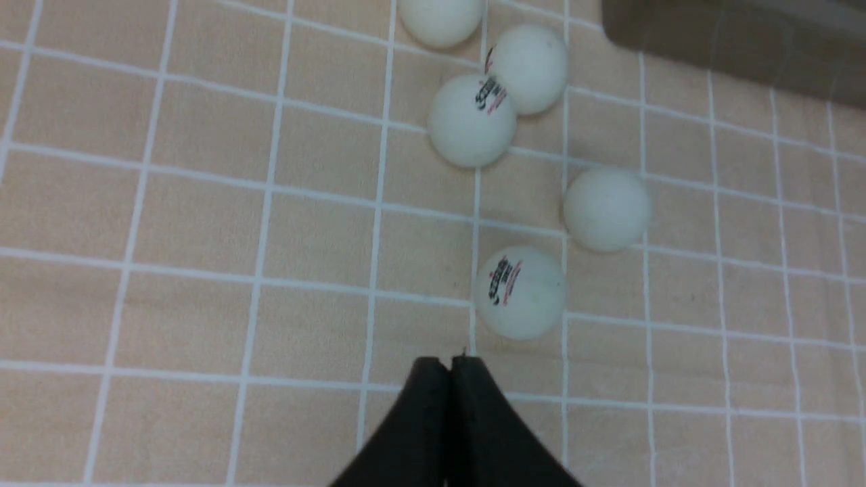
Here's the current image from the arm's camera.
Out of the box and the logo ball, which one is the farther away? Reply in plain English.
The box is deeper.

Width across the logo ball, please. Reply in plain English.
About 3.7 cm across.

